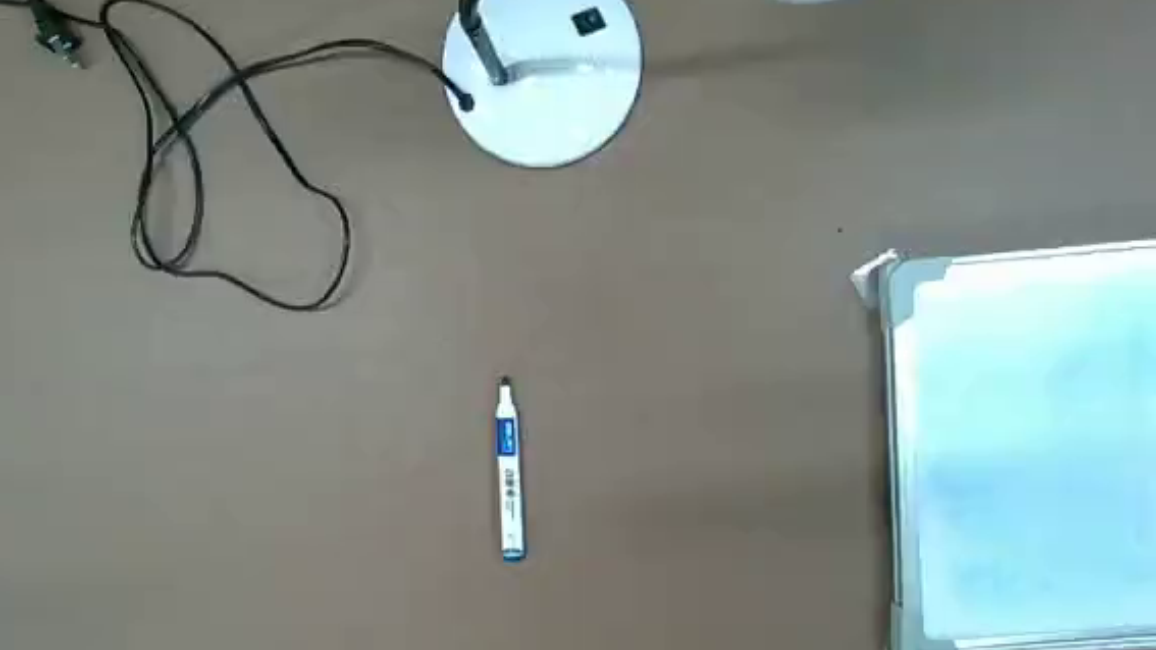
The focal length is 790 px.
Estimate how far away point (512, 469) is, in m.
0.585
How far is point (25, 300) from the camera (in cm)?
60.0
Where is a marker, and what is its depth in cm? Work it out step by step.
Position in the image: (510, 475)
Edge pixels: (503, 378), (514, 561)
Size in the image = sqrt((514 - 503)^2 + (561 - 378)^2) = 183 px
Real size: about 13.6 cm
Depth = focal length * real size / size in the image = 790 * 13.6 / 183 = 58.7 cm
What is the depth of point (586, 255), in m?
0.574
